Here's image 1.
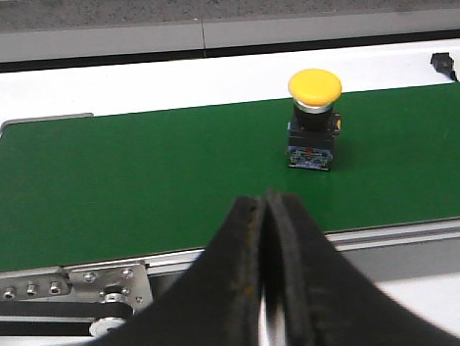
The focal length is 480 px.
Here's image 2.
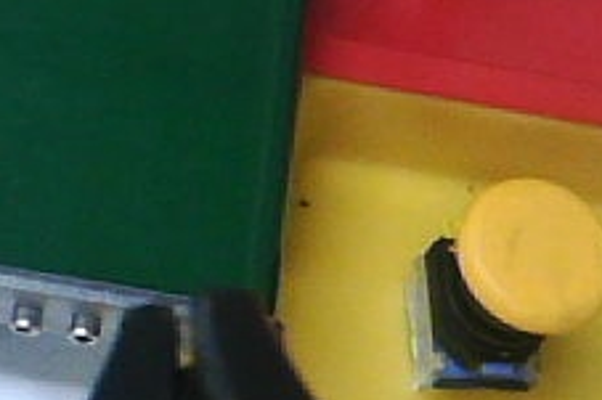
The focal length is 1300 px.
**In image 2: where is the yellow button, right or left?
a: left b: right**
b: right

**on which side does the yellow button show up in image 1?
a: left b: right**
b: right

